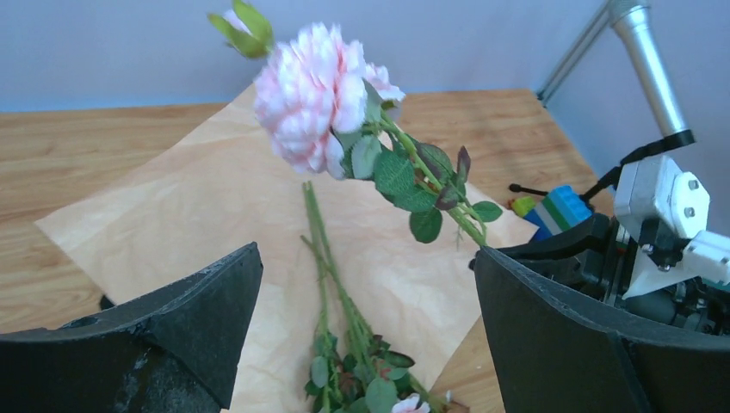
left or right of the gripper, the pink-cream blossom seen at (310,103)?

left

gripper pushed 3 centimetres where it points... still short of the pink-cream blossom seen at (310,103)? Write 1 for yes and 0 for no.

1

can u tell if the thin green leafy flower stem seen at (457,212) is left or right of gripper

right

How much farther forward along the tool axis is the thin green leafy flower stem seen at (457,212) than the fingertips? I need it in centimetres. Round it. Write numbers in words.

ten centimetres

